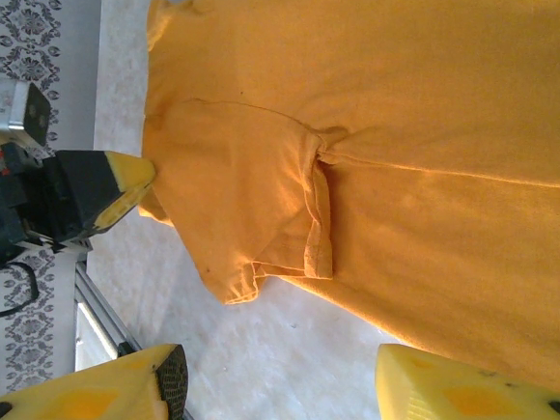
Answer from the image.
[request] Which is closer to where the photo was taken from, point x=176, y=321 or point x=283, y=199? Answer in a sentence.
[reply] The nearer one is point x=283, y=199.
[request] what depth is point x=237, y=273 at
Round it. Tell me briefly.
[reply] Somewhere near 29 cm.
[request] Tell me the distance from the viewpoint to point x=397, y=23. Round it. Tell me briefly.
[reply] Close to 20 cm.
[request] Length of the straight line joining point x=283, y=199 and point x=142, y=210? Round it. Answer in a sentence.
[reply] It's about 18 cm.
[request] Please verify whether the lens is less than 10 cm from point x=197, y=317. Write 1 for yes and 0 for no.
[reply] 0
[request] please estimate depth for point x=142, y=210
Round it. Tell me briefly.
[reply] Somewhere near 38 cm.
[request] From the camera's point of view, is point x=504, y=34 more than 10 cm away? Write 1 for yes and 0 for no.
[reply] 1
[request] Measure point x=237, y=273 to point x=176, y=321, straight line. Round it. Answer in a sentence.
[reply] It's about 15 cm.
